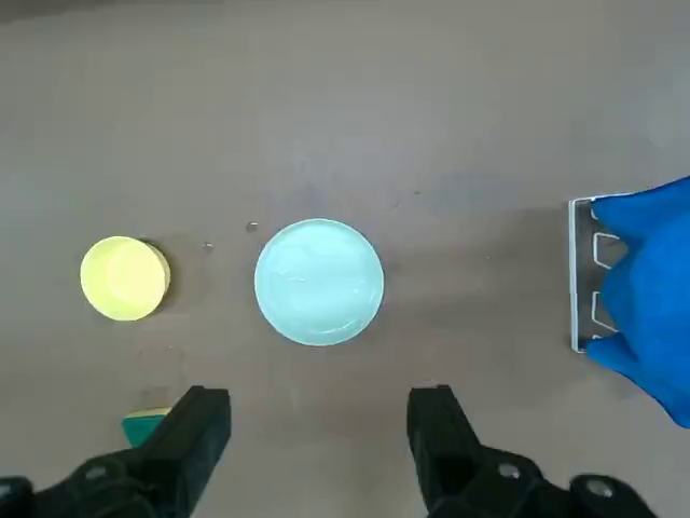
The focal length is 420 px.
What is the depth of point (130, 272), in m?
0.609
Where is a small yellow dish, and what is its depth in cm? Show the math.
Location: (125, 274)
Endpoints: (104, 314), (141, 241)
Size in pixels = sqrt((141 - 104)^2 + (314 - 241)^2) = 82 px
Physical size ≈ 11.3 cm
Distance from the camera = focal length * physical size / size in pixels = 420 * 11.3 / 82 = 57.9 cm
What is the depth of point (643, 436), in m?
0.637
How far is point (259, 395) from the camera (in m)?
0.641
